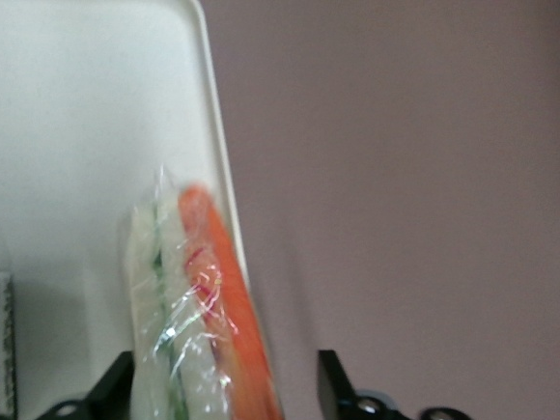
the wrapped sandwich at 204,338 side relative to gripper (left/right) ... left
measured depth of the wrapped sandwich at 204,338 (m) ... 0.15
